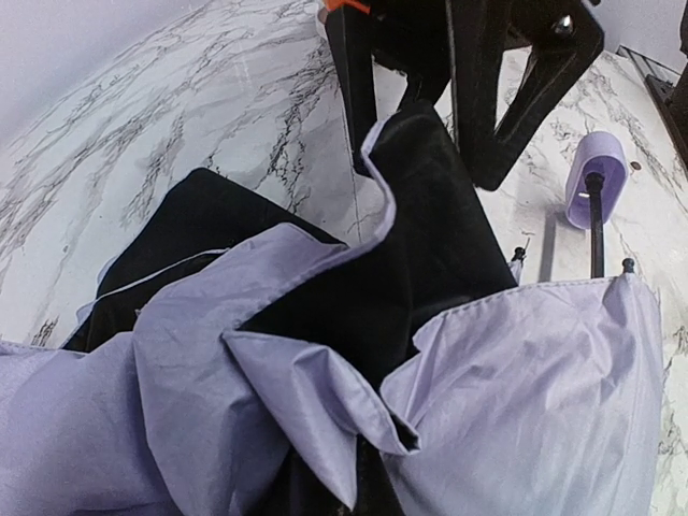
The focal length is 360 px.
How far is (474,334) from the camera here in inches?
3.14

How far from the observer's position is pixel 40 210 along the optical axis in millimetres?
221

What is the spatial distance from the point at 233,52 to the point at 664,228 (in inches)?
17.05

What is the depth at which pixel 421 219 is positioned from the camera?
80 mm

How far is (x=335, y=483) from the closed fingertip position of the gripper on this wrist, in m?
0.036

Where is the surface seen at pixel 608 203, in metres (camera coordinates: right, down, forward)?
(0.136, -0.032, 0.157)

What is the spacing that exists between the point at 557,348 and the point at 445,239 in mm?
37

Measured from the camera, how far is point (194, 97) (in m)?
0.287

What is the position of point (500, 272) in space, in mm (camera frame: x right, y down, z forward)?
(38, 2, 87)

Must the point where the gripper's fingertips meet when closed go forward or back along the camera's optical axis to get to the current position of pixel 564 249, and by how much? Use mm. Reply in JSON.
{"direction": "forward", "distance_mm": 84}

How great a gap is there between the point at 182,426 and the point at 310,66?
1.055 feet

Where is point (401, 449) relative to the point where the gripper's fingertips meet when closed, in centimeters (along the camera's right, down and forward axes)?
(0.9, -1.7, -2.8)

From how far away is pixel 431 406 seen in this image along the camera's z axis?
0.075 m

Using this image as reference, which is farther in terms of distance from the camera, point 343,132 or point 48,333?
point 343,132

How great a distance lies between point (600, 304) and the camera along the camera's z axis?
7.9 centimetres

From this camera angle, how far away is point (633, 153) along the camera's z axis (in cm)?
22.6

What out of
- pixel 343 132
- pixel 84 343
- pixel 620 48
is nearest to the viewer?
pixel 84 343

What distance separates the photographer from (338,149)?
228 mm

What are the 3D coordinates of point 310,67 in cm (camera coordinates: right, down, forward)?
(-3.8, -18.4, 30.2)

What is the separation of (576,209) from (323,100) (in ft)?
0.651

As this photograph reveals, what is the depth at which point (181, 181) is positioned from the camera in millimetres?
202

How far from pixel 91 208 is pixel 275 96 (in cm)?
16.9

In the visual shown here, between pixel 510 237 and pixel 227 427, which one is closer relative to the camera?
pixel 227 427

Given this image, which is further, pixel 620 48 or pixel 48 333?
pixel 620 48

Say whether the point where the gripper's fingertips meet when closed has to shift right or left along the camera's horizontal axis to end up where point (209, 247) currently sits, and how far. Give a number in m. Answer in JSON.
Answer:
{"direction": "left", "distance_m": 0.073}

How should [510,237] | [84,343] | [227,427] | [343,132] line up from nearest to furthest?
[227,427], [84,343], [510,237], [343,132]

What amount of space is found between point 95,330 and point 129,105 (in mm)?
265
